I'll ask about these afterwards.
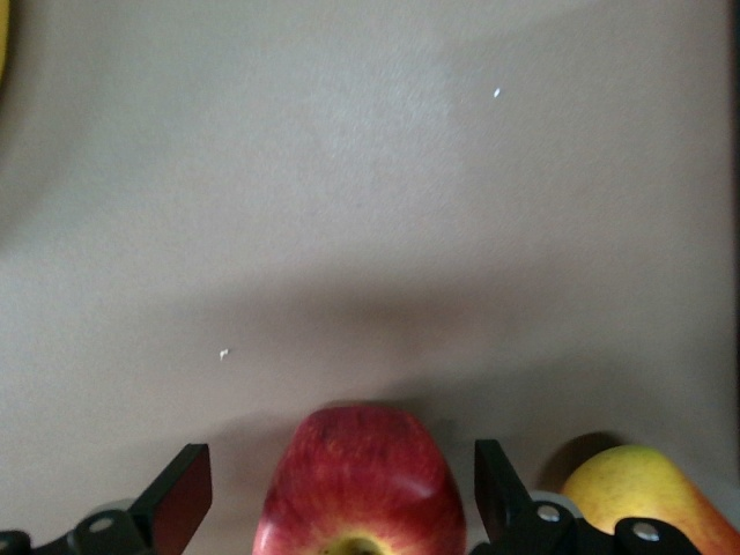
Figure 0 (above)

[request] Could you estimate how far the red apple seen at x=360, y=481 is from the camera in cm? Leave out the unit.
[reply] 12.6
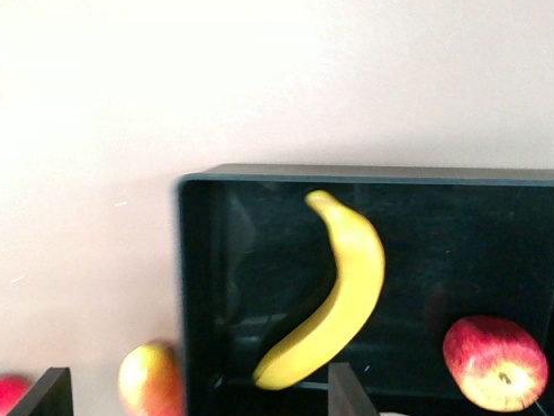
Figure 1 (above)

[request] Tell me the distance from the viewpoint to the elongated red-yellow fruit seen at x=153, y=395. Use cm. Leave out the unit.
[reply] 40.2
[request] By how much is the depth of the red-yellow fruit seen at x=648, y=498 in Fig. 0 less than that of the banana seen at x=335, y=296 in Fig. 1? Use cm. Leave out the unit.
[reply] 22.8
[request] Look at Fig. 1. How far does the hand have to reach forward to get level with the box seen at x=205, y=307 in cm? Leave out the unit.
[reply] 20.9
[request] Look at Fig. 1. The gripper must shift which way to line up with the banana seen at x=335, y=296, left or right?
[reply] right
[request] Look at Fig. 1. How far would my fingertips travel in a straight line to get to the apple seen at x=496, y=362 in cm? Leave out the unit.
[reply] 27.8
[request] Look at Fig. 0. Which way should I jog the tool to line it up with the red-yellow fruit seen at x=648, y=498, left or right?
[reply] right
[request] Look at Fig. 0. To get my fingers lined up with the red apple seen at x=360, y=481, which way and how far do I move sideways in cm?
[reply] right by 0.7
